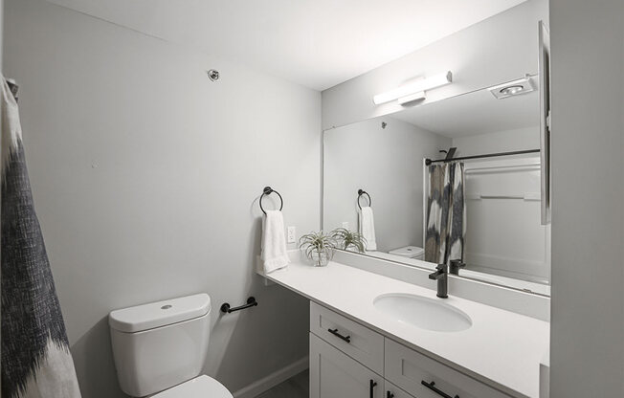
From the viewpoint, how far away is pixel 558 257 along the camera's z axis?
628mm

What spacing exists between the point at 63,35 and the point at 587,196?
80.5 inches

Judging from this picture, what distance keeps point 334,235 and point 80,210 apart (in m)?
1.57

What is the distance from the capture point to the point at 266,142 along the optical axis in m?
1.96

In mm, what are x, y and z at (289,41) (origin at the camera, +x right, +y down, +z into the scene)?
(-131, -917, 1577)

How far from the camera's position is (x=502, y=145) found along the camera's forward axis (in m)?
1.33

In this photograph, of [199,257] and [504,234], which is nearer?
[504,234]

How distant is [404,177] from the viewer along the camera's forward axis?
1731 millimetres

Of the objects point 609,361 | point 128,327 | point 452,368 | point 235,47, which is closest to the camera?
point 609,361

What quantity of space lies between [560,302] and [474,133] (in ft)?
3.43

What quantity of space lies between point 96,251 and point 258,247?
3.00ft

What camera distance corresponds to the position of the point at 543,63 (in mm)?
750

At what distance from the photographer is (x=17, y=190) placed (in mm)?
759

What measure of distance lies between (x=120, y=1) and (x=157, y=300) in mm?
1505

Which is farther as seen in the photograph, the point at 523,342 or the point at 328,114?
the point at 328,114

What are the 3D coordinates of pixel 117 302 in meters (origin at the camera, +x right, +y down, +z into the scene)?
(-1.01, 0.54, 1.40)

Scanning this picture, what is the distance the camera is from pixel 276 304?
2021 mm

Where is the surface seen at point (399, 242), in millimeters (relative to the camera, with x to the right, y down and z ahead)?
(568, 282, 1756)

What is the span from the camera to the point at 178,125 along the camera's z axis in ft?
5.22

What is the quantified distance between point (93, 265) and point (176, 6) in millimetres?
1327

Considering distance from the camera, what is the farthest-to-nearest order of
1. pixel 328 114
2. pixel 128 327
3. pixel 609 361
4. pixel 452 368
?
pixel 328 114
pixel 128 327
pixel 452 368
pixel 609 361

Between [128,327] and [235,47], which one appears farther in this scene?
[235,47]

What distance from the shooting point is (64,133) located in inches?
50.4
